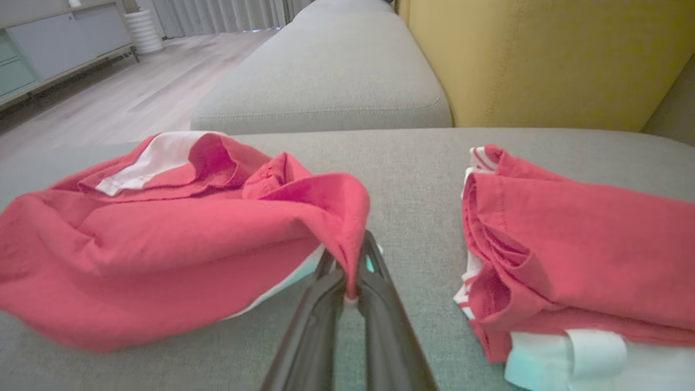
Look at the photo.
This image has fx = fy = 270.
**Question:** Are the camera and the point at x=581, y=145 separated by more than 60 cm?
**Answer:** No

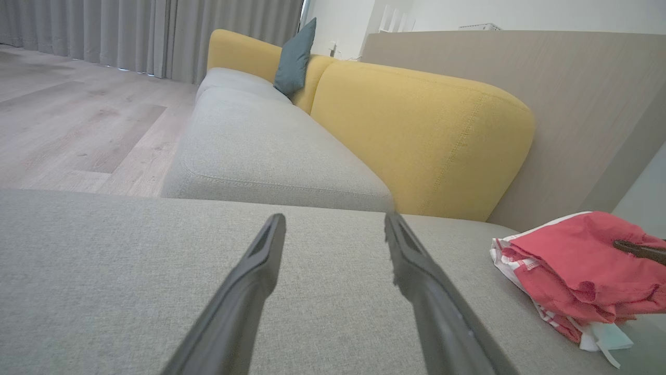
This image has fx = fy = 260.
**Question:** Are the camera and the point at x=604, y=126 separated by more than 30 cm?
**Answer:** Yes

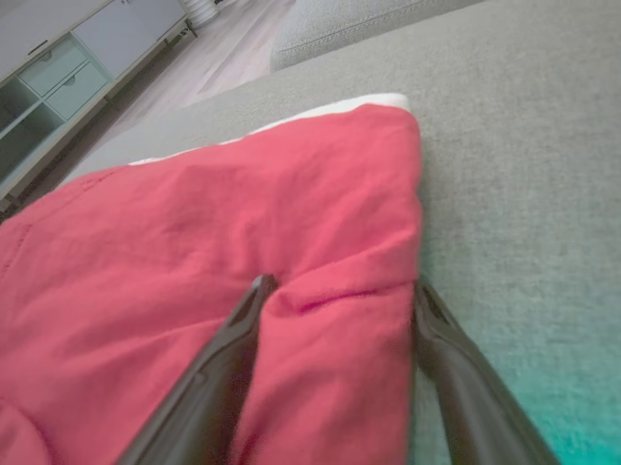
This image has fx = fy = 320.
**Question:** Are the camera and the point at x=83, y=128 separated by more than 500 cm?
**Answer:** No

